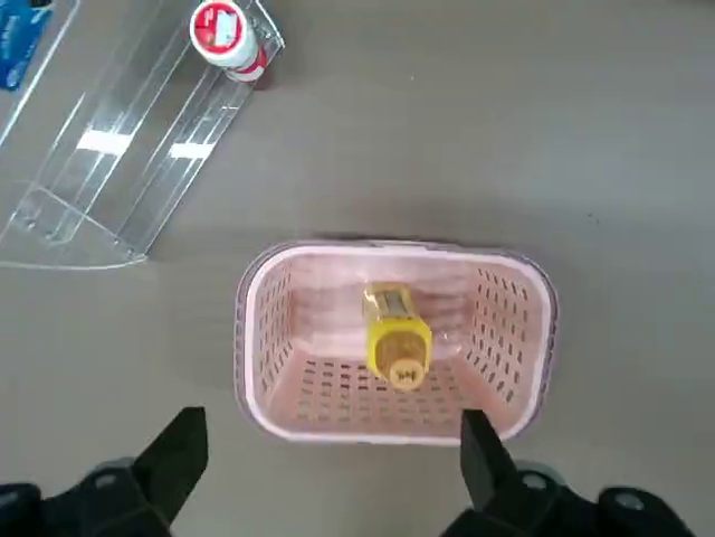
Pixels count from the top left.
Let me know how far beyond pixel (131, 471) the yellow drink near (399, 344) sits along the viewing direction.
0.285 meters
Does pixel (265, 52) lie farther from the camera than pixel (148, 269)?
No
What's the distance from my viewpoint to pixel (520, 487)?
0.094 meters
I'm trying to figure out if pixel (617, 410) or pixel (349, 37) is closer to the camera. Which?
Pixel (349, 37)
